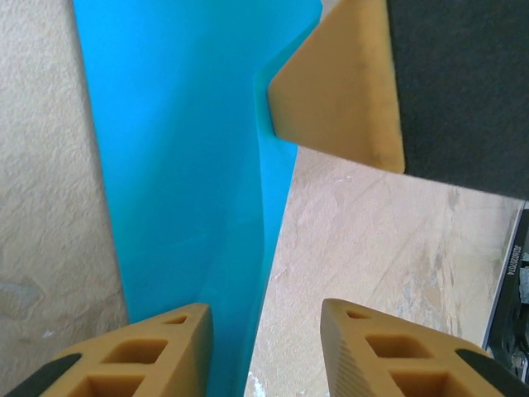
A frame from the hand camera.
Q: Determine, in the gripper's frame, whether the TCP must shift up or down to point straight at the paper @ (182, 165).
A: Go up.
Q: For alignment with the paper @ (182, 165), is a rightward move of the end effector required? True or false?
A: false
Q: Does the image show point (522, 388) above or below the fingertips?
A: Point (522, 388) appears below the fingertips in the image.
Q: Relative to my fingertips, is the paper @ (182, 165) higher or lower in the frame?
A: In the frame, the paper @ (182, 165) appears higher than the fingertips.
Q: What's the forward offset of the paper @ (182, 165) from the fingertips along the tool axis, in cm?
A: About 2.5 cm, forward only.
